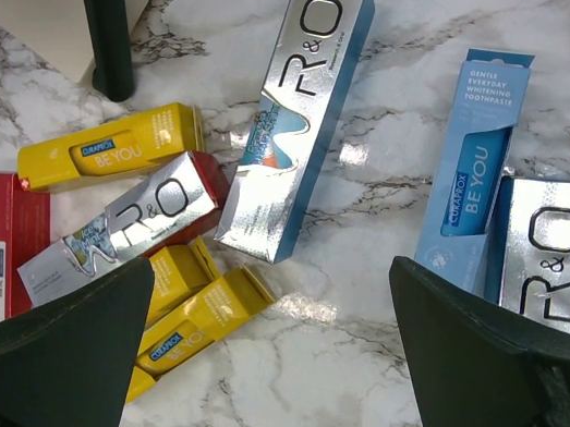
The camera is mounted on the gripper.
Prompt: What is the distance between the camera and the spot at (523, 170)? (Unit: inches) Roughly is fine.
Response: 10 in or so.

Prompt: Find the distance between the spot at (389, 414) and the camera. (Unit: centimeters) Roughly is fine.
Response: Its depth is about 30 cm.

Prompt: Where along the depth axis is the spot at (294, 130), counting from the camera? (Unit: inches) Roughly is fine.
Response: Somewhere near 11 in.

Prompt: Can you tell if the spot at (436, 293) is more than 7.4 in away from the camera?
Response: no

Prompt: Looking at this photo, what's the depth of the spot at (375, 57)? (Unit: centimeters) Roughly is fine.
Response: 29 cm from the camera.

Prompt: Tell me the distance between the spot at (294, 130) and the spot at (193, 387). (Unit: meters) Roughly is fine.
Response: About 0.22 m.

